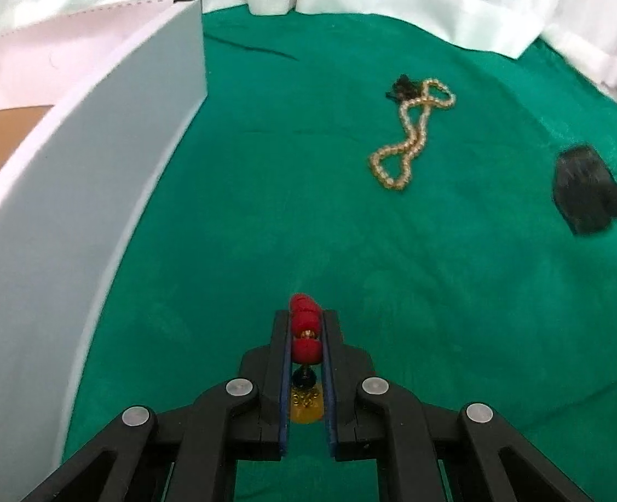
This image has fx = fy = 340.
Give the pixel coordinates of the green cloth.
443,266
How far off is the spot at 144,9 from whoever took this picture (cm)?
Estimated at 19.0 cm.
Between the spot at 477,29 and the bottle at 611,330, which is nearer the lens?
I don't see a bottle.
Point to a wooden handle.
I can't see the wooden handle here.
